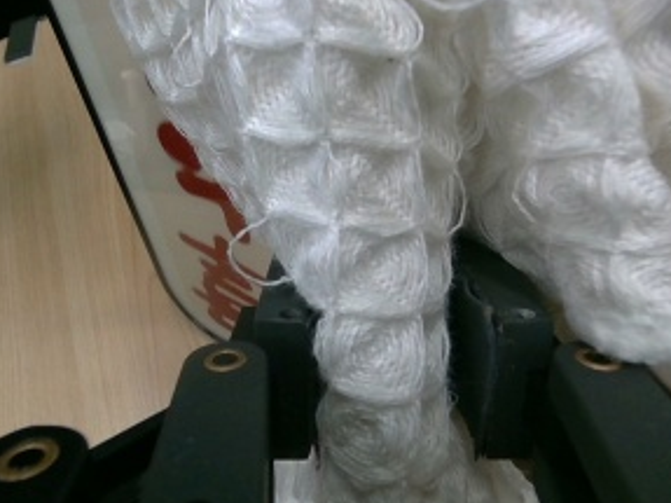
### How far does the camera sit from pixel <148, 281>?
Approximately 0.253 m.

### Depth estimate for pixel <139, 293>, please.
The depth is 0.251 m.

### Report the depth value at the bunched cloth @ <384, 277>.
It's 0.073 m away.

